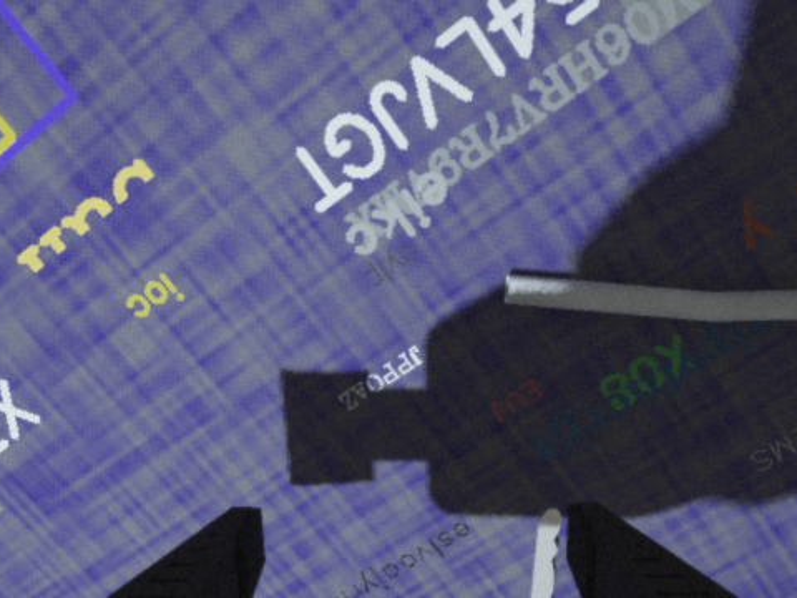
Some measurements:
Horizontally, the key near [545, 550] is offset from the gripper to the right.
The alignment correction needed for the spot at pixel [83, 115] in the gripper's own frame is 7.6 centimeters left and 9.1 centimeters up.
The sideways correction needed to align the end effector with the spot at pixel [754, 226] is 7.7 centimeters right.
